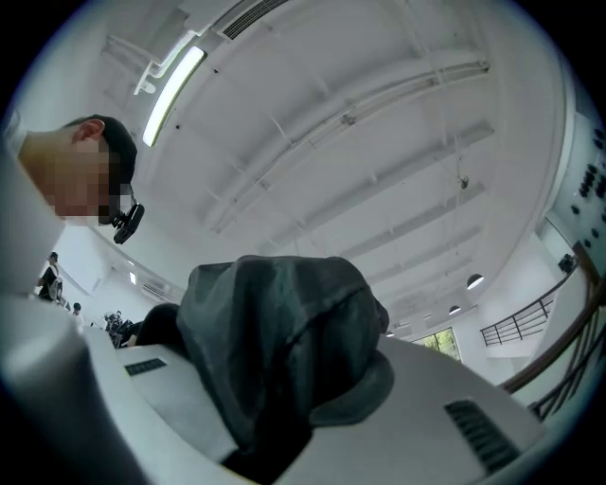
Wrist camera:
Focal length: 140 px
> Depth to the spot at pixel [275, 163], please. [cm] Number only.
161
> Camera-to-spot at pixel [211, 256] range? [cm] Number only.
228
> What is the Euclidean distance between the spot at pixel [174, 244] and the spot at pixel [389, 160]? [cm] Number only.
354
